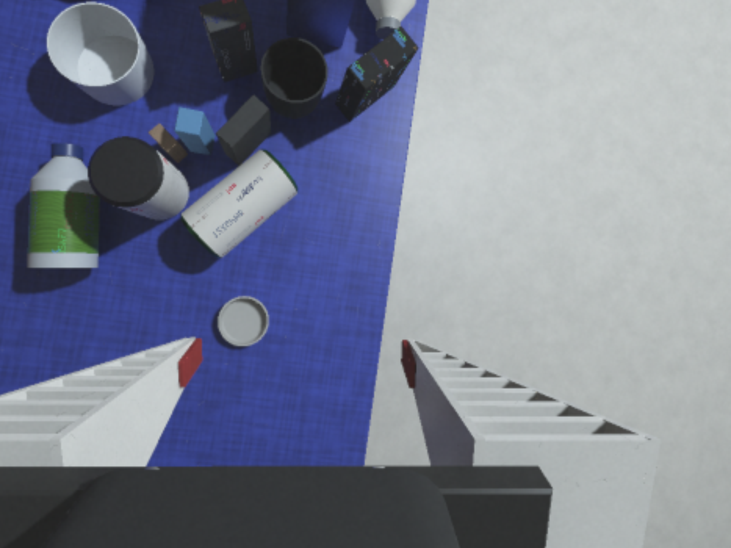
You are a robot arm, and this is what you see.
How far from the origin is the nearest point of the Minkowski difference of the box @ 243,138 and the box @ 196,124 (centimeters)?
1.6cm
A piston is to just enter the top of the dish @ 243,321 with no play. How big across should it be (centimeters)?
5.4cm
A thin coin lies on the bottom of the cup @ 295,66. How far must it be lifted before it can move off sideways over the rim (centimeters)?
6.2cm
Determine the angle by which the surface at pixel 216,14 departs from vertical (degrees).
90 degrees
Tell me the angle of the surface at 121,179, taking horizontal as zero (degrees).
0 degrees
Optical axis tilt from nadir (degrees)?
11 degrees
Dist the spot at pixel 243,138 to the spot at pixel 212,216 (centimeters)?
8.9cm
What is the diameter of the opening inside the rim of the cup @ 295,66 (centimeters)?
6.9cm
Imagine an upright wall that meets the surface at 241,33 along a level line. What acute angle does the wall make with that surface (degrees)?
0 degrees
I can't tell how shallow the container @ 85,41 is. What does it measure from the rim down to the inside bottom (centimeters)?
6.0cm
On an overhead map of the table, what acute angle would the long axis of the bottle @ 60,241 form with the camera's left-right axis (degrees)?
89 degrees
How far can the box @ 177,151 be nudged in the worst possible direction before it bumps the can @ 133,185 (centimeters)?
0.8cm
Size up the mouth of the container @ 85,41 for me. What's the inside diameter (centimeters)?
8.7cm
